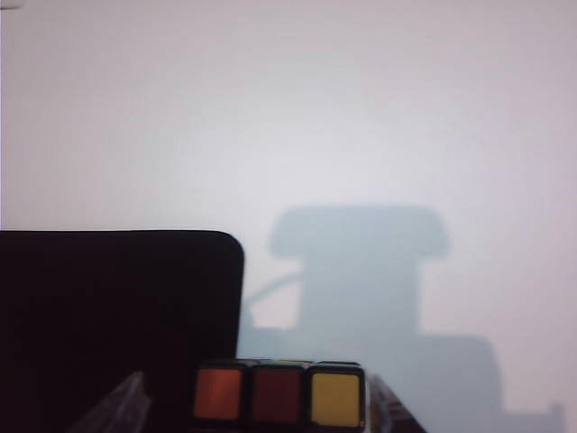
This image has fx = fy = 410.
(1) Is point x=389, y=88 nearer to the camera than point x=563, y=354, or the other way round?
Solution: point x=563, y=354
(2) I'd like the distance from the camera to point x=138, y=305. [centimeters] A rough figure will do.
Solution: approx. 21 cm
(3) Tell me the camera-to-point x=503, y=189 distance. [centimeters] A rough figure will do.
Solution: approx. 21 cm
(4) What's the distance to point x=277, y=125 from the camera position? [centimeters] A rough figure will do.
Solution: approx. 23 cm
